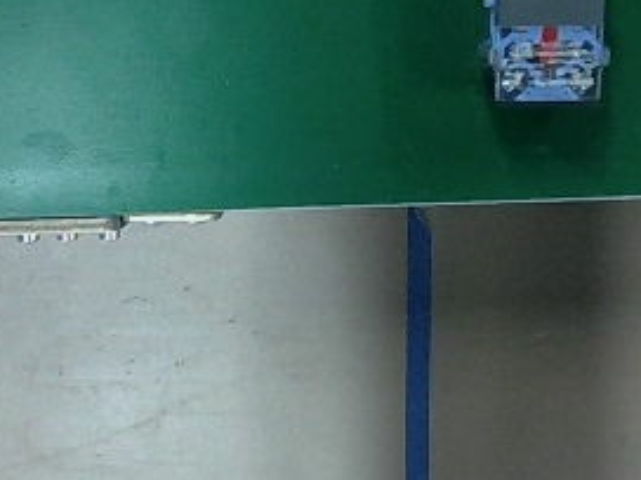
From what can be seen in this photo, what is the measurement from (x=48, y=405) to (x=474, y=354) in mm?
181

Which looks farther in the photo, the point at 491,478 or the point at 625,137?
the point at 491,478

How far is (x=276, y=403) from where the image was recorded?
0.462 metres

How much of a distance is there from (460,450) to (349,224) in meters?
0.109

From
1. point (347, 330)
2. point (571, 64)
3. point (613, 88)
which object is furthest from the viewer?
point (347, 330)

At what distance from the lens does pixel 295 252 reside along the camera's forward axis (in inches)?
17.71

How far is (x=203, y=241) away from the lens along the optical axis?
0.449 meters

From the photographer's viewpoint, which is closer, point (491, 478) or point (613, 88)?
point (613, 88)

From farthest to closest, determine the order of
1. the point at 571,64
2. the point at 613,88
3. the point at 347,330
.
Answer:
the point at 347,330 → the point at 613,88 → the point at 571,64

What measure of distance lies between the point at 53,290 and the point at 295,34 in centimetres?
16.2

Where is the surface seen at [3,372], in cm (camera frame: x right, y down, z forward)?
(-13.3, 5.6, 46.0)

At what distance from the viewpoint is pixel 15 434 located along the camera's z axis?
0.465m

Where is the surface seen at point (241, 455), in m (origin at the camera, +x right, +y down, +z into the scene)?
(-0.034, 0.092, 0.466)

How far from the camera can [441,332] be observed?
456mm

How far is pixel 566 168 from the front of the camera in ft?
1.220

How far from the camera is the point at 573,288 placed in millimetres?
452

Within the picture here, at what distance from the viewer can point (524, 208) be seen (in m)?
0.446

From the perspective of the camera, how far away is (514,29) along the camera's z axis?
343 mm

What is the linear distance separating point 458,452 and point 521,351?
0.170 feet

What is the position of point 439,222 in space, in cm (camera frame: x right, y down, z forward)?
(4.9, -0.7, 44.7)

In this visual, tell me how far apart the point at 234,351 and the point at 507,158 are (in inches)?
5.96

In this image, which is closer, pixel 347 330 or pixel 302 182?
pixel 302 182

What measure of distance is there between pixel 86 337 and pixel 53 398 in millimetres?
31
